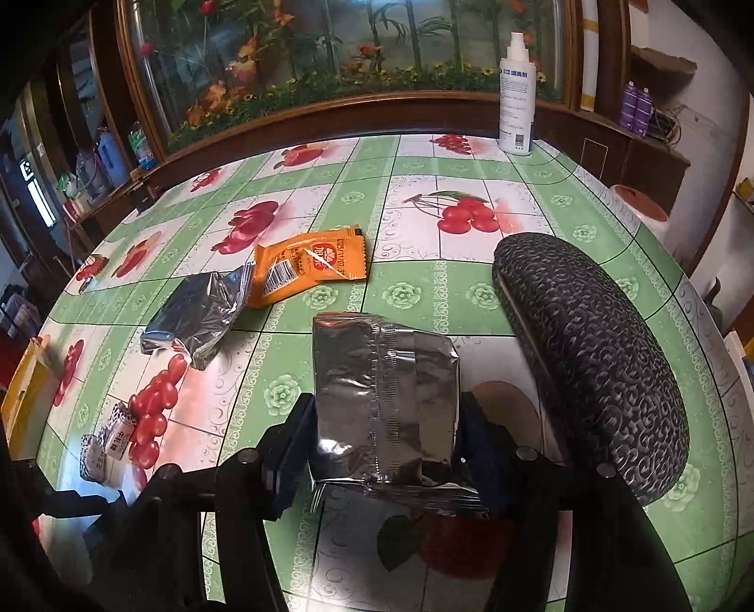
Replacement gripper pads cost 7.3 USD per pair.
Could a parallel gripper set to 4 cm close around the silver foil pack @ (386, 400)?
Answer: Nope
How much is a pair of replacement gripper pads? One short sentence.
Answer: A pair of replacement gripper pads costs 7.3 USD.
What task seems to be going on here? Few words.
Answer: Picking up small packets from a table
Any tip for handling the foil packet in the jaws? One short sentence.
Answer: Grip it gently so the foil doesn't tear or the contents get crushed.
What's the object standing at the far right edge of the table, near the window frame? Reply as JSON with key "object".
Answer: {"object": "white spray bottle"}
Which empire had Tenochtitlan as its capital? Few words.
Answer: The Aztec Empire
